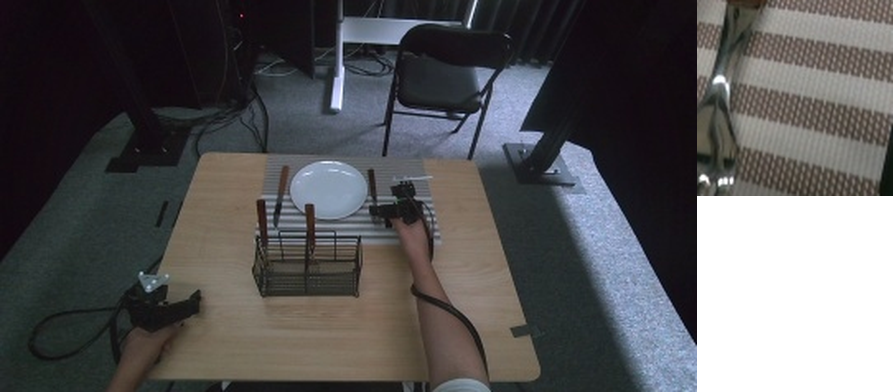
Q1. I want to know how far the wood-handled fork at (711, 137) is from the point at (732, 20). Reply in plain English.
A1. As the crow flies, the wood-handled fork at (711, 137) to the point at (732, 20) is 4.6 centimetres.

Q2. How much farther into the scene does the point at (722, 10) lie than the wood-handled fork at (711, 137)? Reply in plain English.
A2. The extra depth of the point at (722, 10) over the wood-handled fork at (711, 137) is 2.6 centimetres.

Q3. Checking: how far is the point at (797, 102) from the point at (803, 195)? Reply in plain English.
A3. The real-world distance between the point at (797, 102) and the point at (803, 195) is approximately 3.2 centimetres.

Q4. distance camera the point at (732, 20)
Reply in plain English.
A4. The estimated depth of the point at (732, 20) from the camera is 15.7 centimetres.

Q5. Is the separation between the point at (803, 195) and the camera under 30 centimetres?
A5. yes

